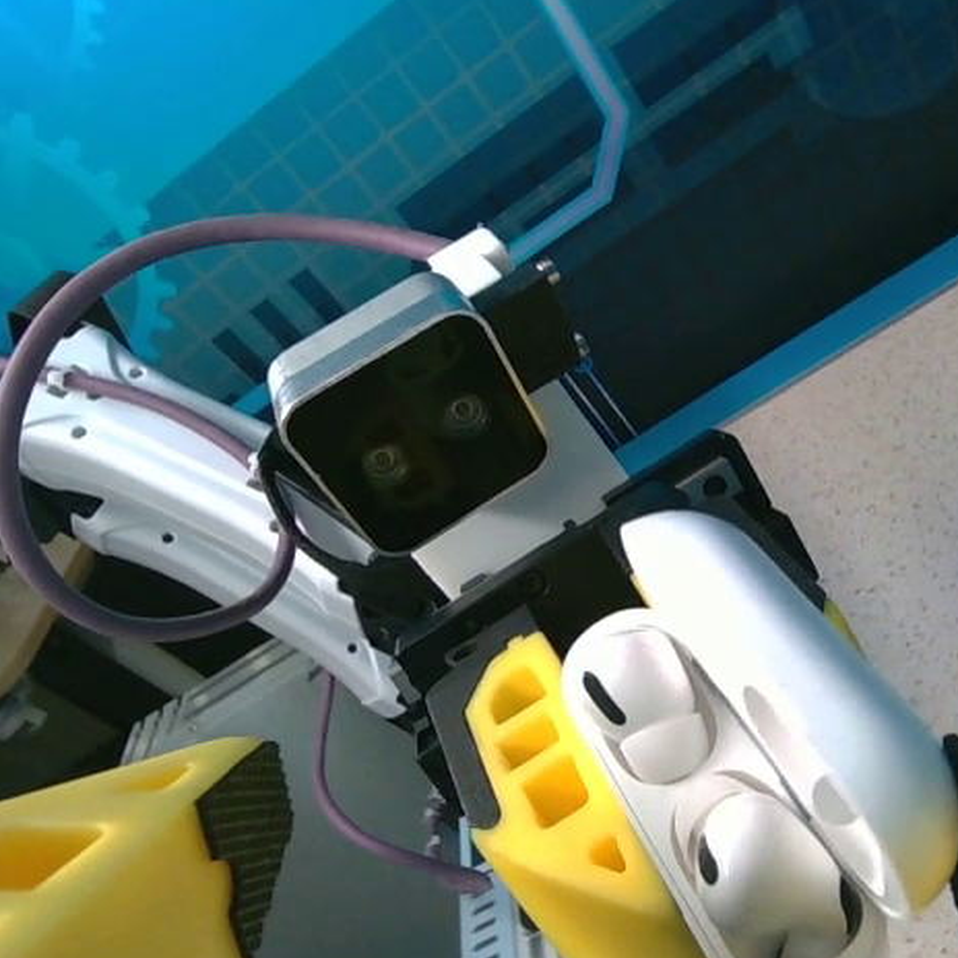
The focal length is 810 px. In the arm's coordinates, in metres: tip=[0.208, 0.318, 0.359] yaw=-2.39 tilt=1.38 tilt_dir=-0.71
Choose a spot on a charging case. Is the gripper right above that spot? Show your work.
Charging case: at (810, 727)
Where the gripper would land: (670, 834)
Offset right in the image ≈ 0.024 m
Offset up in the image ≈ -0.002 m
Image right, in the arm's axes = (cos(yaw), sin(yaw)) = (cos(-2.39), sin(-2.39)) = (-0.731, -0.683)
Image up, in the arm's axes = (-sin(yaw), cos(yaw)) = (0.683, -0.731)
Move = offset right × image right + offset up × image up = 0.024 × (-0.731, -0.683) + (-0.002) × (0.683, -0.731) = (-0.019, -0.015) m
Goal = tip + move = (0.208, 0.318) + (-0.019, -0.015) = (0.189, 0.303) m
Length of the move = √((-0.019)² + (-0.015)²) = 0.024 m
Lined up (within 0.02 m)? 0.024 ≥ 0.02, so no
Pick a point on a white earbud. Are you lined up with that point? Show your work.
White earbud: at (641, 700)
Where the gripper would land: (670, 834)
Offset right in the image ≈ 0.001 m
Offset up in the image ≈ 0.014 m
Image right, in the arm's axes = (cos(yaw), sin(yaw)) = (cos(-2.39), sin(-2.39)) = (-0.731, -0.683)
Image up, in the arm's axes = (-sin(yaw), cos(yaw)) = (0.683, -0.731)
Move = offset right × image right + offset up × image up = 0.001 × (-0.731, -0.683) + 0.014 × (0.683, -0.731) = (0.009, -0.011) m
Goal = tip + move = (0.208, 0.318) + (0.009, -0.011) = (0.217, 0.307) m
Length of the move = √(0.009² + (-0.011)²) = 0.014 m
Lined up (within 0.02 m)? 0.014 < 0.02, so yes
